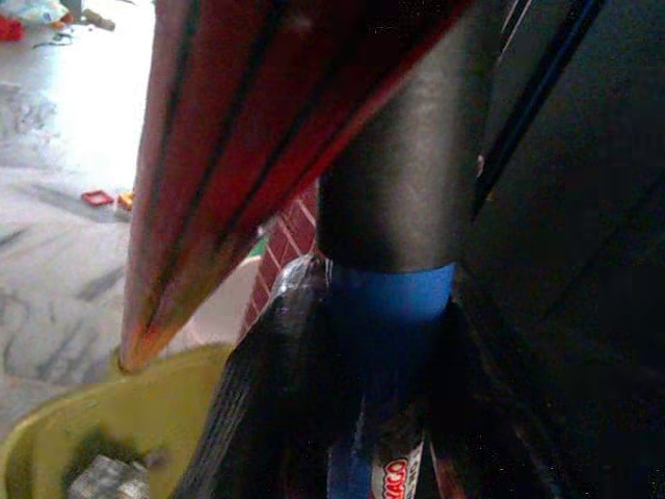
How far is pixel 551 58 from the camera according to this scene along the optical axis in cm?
34.5

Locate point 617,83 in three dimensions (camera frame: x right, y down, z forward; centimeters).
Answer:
(23.3, -13.1, 34.9)

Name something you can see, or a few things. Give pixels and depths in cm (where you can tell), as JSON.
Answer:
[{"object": "blue pole", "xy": [387, 355], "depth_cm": 6.9}, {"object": "black sleeve", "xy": [400, 177], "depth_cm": 5.7}, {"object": "red handle", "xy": [240, 156]}]

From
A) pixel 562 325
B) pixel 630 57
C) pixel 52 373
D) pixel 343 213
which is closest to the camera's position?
pixel 343 213

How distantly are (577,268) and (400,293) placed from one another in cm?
43.5

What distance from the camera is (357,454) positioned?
0.082 m

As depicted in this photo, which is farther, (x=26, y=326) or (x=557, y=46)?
(x=26, y=326)

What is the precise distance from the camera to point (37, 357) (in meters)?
0.903

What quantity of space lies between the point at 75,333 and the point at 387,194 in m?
1.120

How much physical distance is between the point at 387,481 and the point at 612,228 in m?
0.408

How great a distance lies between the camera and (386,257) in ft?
0.200

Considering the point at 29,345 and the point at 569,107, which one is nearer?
the point at 569,107

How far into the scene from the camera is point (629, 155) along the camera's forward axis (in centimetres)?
36.9

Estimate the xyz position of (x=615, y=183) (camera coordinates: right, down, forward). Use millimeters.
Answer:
(254, -54, 383)

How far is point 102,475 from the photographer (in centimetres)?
53.4

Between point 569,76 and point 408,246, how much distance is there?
0.376 metres

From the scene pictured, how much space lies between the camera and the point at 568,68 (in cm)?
35.1

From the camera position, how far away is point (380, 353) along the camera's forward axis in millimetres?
69
